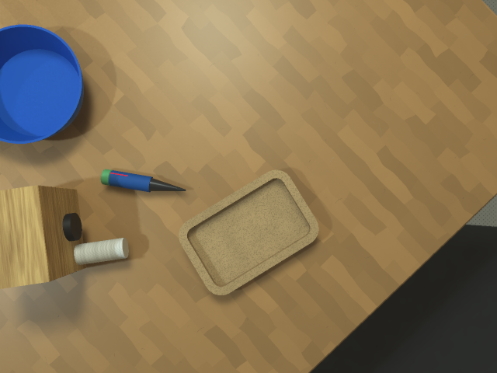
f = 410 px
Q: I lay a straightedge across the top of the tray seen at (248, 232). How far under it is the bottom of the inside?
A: 0.4 inches.
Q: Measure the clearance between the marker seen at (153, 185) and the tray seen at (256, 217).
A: 1.2 inches.
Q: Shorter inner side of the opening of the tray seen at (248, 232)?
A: 2.8 inches.
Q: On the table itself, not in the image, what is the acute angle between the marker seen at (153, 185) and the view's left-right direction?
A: 9 degrees.
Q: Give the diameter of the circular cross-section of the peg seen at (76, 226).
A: 1.1 inches.
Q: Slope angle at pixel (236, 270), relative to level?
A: 0 degrees.
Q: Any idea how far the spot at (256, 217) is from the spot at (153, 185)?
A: 4.6 inches.
